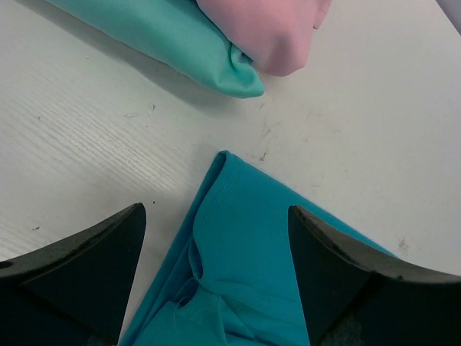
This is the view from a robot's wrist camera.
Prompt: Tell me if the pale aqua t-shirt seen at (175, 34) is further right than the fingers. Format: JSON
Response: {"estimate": false}

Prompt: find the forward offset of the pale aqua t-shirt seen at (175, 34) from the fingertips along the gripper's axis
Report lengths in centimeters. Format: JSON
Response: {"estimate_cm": 8.8}

